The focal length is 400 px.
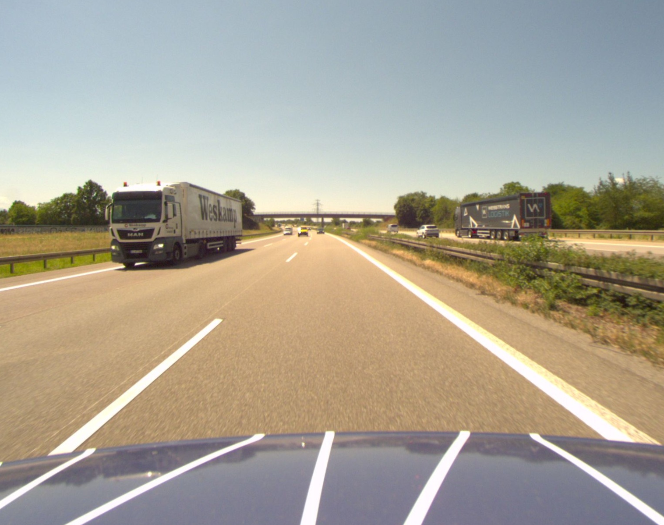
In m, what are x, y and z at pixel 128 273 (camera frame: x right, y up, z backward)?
(-8.29, -0.41, -16.29)

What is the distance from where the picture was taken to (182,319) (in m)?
7.70

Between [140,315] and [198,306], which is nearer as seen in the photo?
[140,315]

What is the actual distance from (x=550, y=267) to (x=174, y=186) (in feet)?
54.6

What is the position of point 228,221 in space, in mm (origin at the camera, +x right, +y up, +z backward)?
(-7416, 3027, -28479)

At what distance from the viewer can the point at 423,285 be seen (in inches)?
420

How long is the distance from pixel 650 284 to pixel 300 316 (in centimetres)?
540

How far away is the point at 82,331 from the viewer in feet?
23.1

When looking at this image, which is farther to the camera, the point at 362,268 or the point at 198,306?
the point at 362,268

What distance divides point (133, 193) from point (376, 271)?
11266 mm

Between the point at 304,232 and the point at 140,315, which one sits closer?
the point at 140,315

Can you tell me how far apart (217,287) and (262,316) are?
4.54 m

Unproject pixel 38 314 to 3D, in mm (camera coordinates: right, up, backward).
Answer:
(-6293, -1089, -8634)

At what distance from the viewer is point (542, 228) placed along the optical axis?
30.1 metres

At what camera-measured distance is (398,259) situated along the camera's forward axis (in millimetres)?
19222

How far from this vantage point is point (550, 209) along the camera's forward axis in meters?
29.9

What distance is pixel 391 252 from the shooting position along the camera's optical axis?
74.6ft

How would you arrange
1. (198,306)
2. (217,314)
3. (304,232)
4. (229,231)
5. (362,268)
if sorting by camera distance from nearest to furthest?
(217,314)
(198,306)
(362,268)
(229,231)
(304,232)

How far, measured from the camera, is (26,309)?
924cm

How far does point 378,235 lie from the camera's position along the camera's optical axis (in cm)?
3377

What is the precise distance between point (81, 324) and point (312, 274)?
764cm

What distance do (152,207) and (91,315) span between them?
1209 cm

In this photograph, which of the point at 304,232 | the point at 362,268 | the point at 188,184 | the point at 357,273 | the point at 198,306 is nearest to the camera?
the point at 198,306
